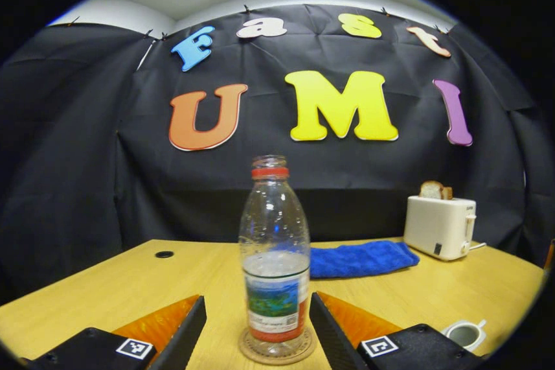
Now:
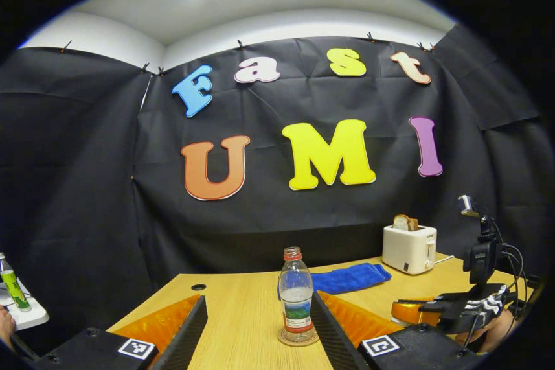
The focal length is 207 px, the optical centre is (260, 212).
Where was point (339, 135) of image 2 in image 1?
[353, 84]
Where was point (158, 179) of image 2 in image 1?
[142, 131]
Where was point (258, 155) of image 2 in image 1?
[255, 103]
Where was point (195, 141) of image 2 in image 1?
[187, 92]
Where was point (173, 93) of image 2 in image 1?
[172, 52]
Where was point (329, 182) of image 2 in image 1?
[341, 134]
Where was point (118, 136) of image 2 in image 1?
[110, 92]
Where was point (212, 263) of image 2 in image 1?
[191, 227]
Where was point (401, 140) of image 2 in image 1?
[426, 101]
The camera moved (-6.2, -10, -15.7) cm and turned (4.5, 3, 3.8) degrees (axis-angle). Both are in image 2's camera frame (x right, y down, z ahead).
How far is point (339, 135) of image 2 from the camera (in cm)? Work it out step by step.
Match in image 1: (353, 84)
Lens distortion: too large to triangulate
Depth ~ 69.1 cm
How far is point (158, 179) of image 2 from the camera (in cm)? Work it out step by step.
Match in image 1: (142, 131)
Lens distortion: too large to triangulate
Depth ~ 79.0 cm
